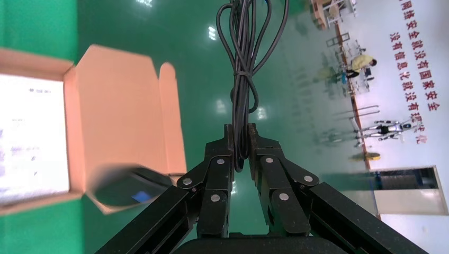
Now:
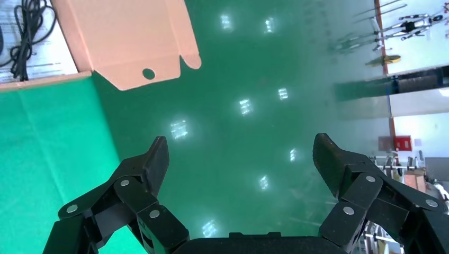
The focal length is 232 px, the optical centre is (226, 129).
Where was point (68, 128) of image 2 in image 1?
[41, 252]
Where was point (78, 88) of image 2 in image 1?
[65, 207]
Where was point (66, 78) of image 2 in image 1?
[56, 200]
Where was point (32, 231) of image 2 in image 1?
out of view
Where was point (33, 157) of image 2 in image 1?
out of view
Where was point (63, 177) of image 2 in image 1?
out of view
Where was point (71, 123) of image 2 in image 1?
[47, 246]
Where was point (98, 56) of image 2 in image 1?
[93, 179]
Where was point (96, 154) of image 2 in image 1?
out of view
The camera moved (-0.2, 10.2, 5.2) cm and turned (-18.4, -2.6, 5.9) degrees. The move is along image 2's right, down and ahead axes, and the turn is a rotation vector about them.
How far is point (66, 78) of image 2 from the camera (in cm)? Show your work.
Same point in image 1: (56, 200)
Lens distortion: small
With the camera's turn undone = (56, 200) rotated by (18.4, 2.6, -5.9) degrees = (84, 138)
Disparity in y = 138 - 78 = 60 px
Pixels from centre = 138 - 129 = 9 px
Depth = (focal length * move down - pixels from centre * move ahead) / disparity = (232 * 10.2 - 9 * 5.2) / 60 = (2366.4 - 46.8) / 60 = 2319.6 / 60 = 38.7 cm
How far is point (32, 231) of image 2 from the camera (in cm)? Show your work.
Same point in image 1: out of view, so can't triangulate
Depth ~ 34.1 cm
